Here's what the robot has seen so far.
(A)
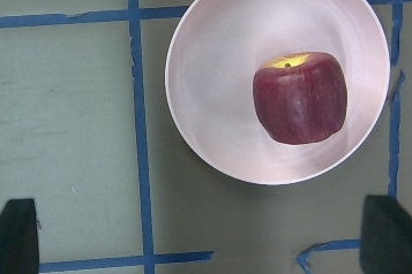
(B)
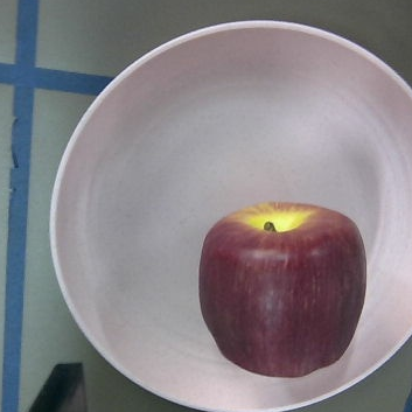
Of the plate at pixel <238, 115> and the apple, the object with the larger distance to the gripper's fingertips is the plate.
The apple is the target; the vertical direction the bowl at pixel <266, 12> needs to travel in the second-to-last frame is down.
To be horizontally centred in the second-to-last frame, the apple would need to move left.
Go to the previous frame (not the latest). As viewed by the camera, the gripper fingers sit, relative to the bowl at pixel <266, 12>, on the left.
